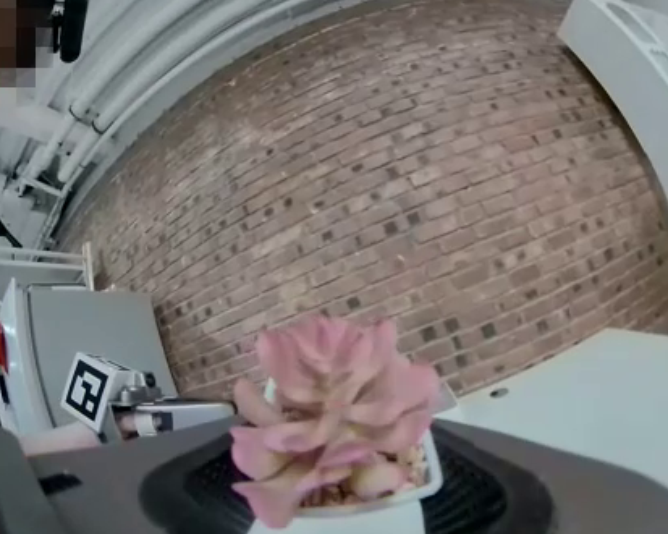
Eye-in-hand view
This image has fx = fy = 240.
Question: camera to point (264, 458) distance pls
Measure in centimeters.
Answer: About 6.7 cm from the camera.

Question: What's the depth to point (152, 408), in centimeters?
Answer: It's about 19.5 cm away.

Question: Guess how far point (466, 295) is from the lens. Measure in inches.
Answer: Approximately 26.9 in.

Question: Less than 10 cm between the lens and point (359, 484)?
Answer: yes

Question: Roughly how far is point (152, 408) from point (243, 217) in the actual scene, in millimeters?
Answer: I'd say 800 mm.

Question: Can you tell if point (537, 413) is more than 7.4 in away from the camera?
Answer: yes

